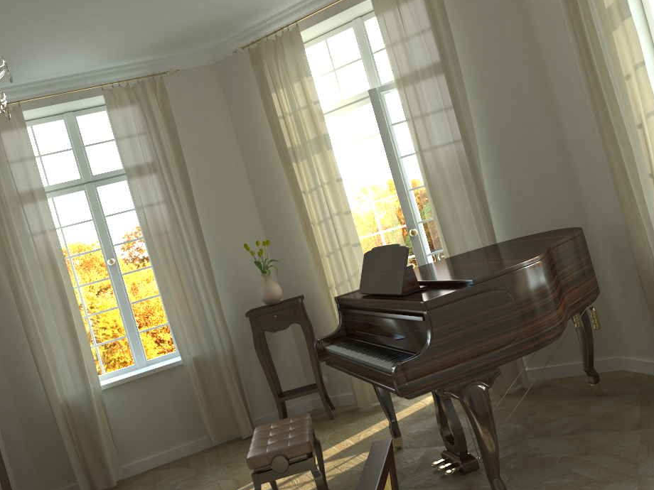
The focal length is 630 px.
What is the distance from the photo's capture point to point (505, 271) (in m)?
3.19

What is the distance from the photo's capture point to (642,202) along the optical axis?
4.00 m

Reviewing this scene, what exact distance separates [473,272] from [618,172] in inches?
54.5

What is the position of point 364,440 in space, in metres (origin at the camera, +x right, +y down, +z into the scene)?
(0.29, 1.50, 4.83)

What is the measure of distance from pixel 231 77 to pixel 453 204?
2524 millimetres

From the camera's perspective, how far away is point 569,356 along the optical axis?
4.97m

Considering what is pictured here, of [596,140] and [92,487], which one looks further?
[92,487]

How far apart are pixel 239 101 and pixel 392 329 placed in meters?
3.28

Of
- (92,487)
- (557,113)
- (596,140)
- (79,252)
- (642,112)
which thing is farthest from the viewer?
(79,252)

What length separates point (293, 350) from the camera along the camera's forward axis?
611cm

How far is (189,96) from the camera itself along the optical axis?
5.99 m

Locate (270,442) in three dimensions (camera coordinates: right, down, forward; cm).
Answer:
(-32, 111, 355)

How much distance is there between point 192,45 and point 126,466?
12.6ft

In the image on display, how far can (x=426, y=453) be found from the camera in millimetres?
4237

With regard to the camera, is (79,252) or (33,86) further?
(79,252)

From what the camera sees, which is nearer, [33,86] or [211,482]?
[211,482]

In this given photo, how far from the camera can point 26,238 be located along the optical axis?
17.6ft

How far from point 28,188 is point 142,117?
1.15 metres

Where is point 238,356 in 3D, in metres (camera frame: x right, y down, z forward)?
(-0.84, 1.05, 5.96)

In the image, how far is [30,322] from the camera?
5.30 m

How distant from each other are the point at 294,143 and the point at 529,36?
2118mm

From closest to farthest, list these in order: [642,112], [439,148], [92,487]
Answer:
[642,112]
[439,148]
[92,487]

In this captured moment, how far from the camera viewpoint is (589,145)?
4.50m
